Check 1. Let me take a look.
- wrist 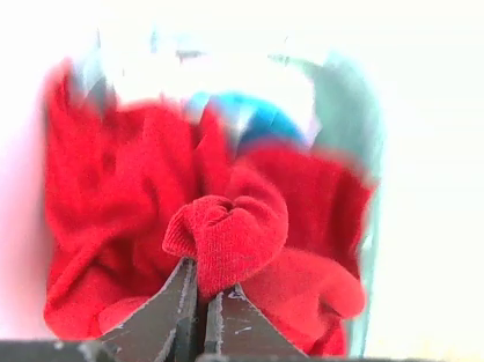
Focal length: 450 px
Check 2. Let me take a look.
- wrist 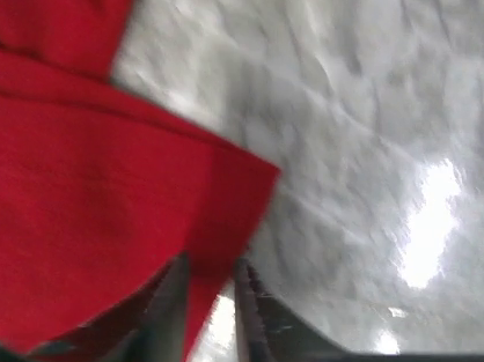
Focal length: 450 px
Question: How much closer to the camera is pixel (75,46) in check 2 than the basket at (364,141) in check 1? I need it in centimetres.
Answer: 21.3 centimeters

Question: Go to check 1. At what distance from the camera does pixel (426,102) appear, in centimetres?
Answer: 40.4 centimeters

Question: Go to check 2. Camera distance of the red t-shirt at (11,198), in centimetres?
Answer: 14.1 centimeters

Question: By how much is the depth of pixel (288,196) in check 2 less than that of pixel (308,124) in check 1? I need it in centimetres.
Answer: 22.8 centimeters

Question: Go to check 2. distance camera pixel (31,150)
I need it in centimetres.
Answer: 13.9 centimeters

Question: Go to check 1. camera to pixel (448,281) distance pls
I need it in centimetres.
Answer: 43.4 centimeters

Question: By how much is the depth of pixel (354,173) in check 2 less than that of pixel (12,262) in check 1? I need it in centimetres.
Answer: 15.0 centimeters

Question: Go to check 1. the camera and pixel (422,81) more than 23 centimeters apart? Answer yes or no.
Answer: yes

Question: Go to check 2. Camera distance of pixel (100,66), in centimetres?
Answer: 14.2 centimeters

